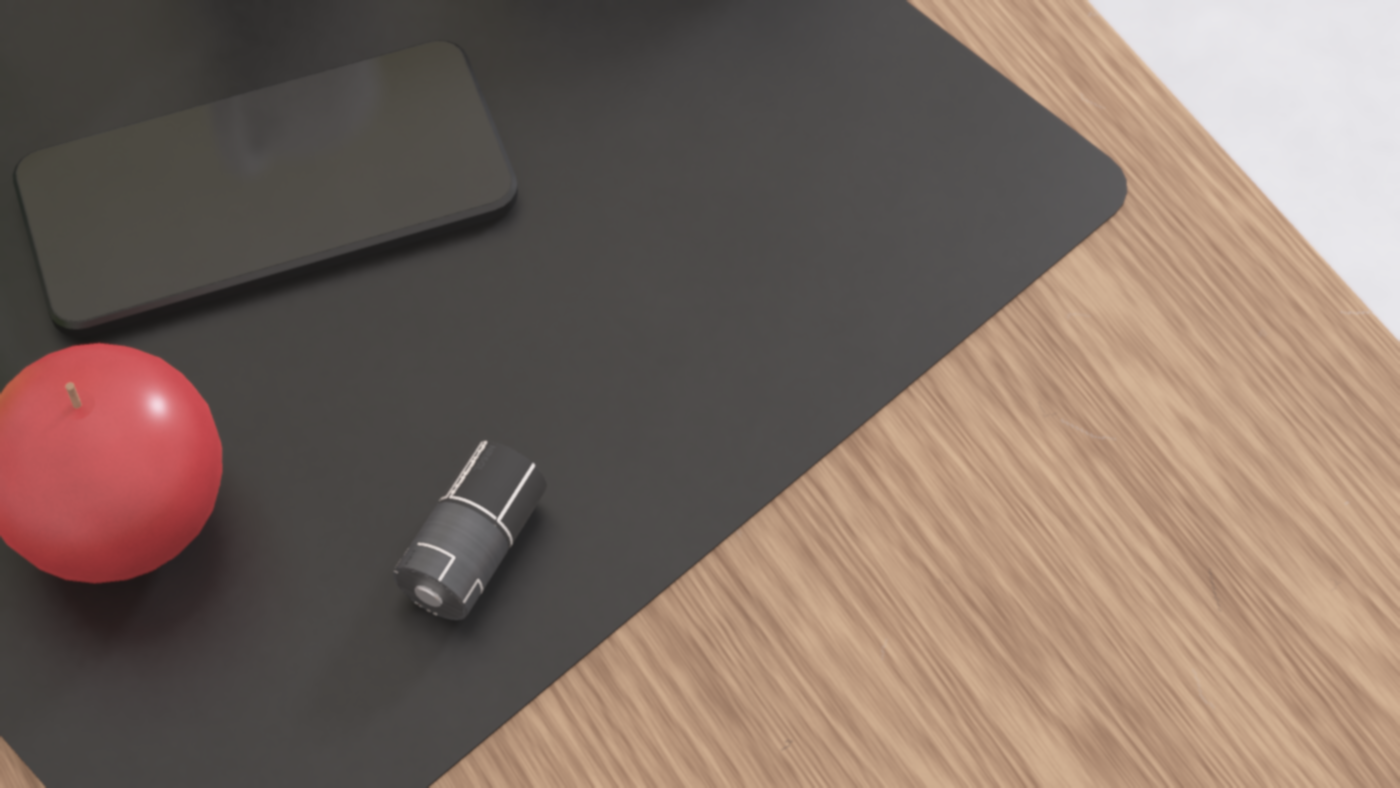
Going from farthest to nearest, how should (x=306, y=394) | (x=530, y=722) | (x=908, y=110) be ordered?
(x=908, y=110), (x=306, y=394), (x=530, y=722)

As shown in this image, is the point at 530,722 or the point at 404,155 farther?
the point at 404,155

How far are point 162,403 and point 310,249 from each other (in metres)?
0.110

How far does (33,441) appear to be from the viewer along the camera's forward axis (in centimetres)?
76.1

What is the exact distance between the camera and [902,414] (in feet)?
2.758

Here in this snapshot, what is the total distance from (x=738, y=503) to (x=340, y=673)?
0.134 m

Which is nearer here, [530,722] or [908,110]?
[530,722]

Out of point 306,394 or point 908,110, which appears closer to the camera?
point 306,394

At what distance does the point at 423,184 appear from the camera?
2.886ft

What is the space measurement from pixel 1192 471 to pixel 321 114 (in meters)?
0.317

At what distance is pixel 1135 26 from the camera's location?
2.132m

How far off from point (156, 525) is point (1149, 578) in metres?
0.302

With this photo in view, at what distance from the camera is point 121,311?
2.800 feet

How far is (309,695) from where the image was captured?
788mm

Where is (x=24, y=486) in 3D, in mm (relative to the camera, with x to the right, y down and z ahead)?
(-196, 27, 761)

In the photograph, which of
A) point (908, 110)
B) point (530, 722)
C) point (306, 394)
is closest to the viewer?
point (530, 722)

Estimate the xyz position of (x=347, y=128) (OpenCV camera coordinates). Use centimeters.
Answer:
(-12.0, -9.1, 89.3)

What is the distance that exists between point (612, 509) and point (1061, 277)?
0.172m

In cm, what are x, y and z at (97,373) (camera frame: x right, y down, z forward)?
(-17.8, -0.6, 77.2)

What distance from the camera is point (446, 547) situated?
0.785 meters

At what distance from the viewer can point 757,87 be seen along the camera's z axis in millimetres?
911

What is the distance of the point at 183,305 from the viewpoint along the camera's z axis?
860mm

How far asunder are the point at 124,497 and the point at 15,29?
0.796 ft
